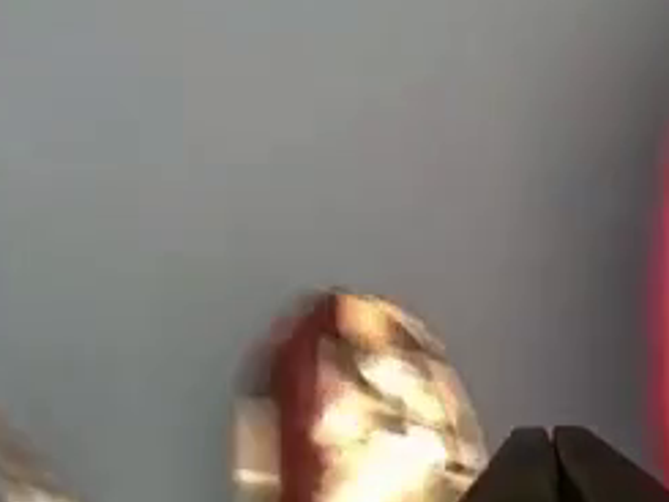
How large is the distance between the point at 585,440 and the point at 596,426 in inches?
2.29

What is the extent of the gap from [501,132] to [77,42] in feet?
0.240

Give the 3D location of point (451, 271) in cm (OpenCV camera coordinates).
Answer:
(2.1, 0.4, 15.6)

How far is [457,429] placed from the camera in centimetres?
12.5

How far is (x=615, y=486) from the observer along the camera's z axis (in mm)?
82

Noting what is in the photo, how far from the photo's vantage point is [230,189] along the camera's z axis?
15.3cm

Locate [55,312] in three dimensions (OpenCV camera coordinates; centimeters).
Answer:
(-4.3, 1.0, 14.5)

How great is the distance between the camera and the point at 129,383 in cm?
14.5

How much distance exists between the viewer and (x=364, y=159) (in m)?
0.157

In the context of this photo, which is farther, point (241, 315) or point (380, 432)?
point (241, 315)

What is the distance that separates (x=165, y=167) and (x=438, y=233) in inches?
1.87

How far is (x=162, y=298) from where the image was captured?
14.8cm

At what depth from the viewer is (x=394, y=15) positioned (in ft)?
0.532

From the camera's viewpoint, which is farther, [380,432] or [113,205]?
[113,205]

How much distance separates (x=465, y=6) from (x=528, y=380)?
7.0 centimetres

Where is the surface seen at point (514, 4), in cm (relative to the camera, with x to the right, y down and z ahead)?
(3.4, -4.6, 16.6)

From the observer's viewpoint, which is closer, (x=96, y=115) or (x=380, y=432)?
(x=380, y=432)

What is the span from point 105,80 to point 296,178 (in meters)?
0.034

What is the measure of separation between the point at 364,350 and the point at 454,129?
0.056m

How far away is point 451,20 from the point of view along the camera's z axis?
164mm

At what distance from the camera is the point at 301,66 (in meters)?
0.158
